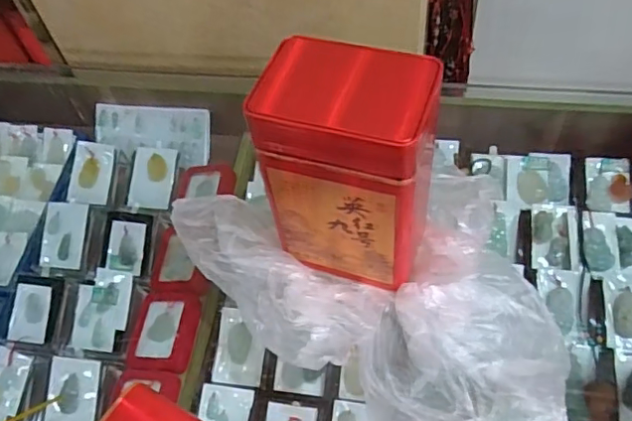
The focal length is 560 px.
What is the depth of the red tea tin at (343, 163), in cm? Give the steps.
Opposite edges: (343, 42), (343, 278)
True span: about 19.7 cm
Span in pixels = 278 - 42 = 236 px
Depth = focal length * true span / span in pixels = 560 * 19.7 / 236 = 46.7 cm
